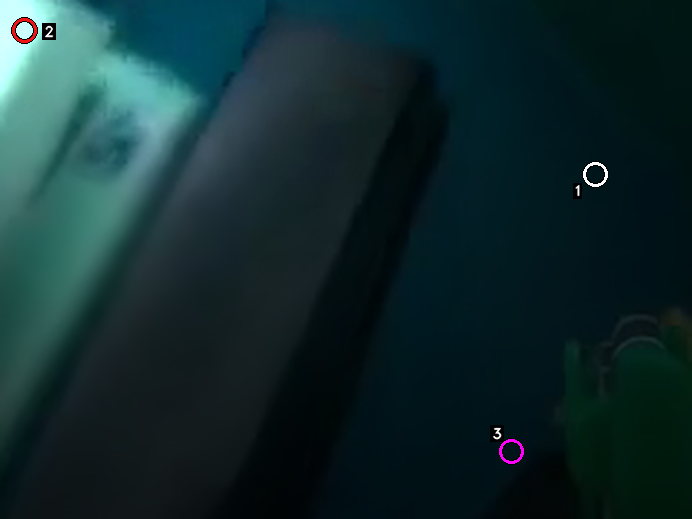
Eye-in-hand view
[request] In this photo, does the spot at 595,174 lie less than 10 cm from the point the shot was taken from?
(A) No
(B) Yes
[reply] (A)
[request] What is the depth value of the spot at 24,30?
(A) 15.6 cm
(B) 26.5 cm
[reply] (A)
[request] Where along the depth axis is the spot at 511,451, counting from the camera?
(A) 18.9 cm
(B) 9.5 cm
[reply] (A)
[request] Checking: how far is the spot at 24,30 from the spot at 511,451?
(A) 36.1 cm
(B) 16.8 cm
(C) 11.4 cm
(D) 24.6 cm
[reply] (C)
